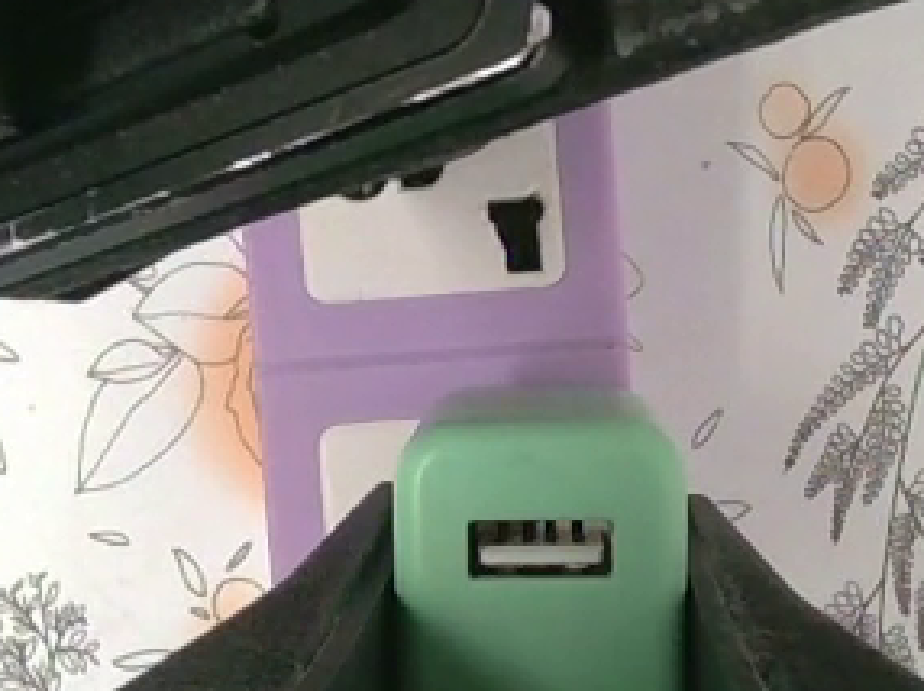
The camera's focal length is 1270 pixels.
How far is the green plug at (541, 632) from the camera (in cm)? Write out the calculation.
Real size ≈ 2.6 cm
Edge pixels: (399, 632), (683, 632)
Apparent size = 683 − 399 = 284 px
Depth = focal length × real size / apparent size = 1270 × 2.6 / 284 = 11.6 cm
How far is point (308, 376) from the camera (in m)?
0.164
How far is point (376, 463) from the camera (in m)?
0.164
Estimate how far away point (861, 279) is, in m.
0.200
